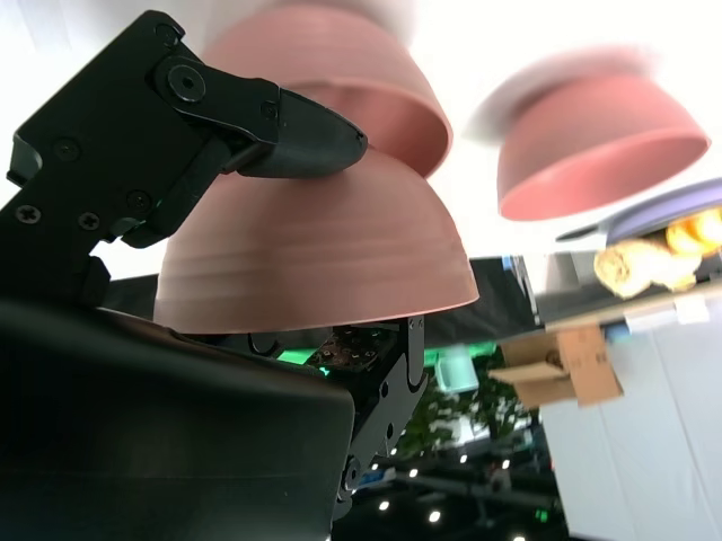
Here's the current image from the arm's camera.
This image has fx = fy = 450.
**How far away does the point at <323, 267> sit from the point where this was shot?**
approx. 0.11m

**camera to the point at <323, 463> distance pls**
approx. 0.08m

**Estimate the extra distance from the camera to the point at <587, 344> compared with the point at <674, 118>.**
approx. 1.33m

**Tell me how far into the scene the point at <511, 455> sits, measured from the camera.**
approx. 4.30m

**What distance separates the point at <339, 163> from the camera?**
approx. 0.11m

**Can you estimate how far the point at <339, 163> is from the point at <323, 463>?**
approx. 0.07m

